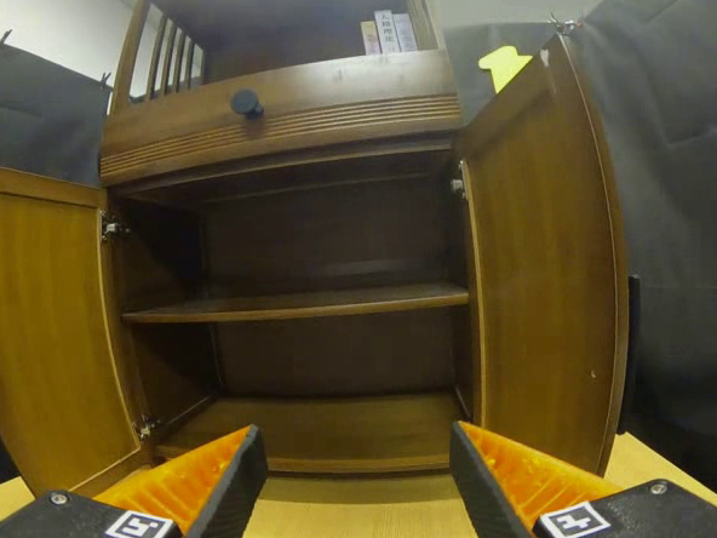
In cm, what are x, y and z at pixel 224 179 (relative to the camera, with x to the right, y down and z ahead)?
(-19.8, -14.8, 53.7)

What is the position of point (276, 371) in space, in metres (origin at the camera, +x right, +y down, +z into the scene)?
(-0.189, 0.271, 0.863)

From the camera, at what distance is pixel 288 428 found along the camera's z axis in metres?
0.67

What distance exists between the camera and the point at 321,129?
1.553 ft

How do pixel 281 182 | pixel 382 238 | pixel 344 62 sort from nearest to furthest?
1. pixel 344 62
2. pixel 281 182
3. pixel 382 238

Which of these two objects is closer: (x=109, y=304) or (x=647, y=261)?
(x=109, y=304)

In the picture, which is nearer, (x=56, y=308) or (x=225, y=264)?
(x=56, y=308)

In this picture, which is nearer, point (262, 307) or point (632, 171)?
point (262, 307)

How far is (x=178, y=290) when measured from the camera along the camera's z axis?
712mm

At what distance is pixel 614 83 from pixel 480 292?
0.87 m

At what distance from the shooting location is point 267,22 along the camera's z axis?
738 mm

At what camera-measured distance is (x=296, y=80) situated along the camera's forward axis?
48.1cm

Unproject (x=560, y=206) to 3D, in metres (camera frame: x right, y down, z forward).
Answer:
(0.148, -0.051, 0.255)

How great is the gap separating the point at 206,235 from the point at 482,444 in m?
0.82

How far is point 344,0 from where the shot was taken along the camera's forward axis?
2.233ft

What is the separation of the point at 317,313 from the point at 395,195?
40.3 centimetres

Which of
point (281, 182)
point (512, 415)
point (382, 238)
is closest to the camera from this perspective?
point (512, 415)

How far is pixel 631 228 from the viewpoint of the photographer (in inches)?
30.49

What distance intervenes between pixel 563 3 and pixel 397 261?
4.540ft

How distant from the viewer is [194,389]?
2.416 ft

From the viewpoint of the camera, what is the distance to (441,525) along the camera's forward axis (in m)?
0.45

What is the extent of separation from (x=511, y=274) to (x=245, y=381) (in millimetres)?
722

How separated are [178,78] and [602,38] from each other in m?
1.16
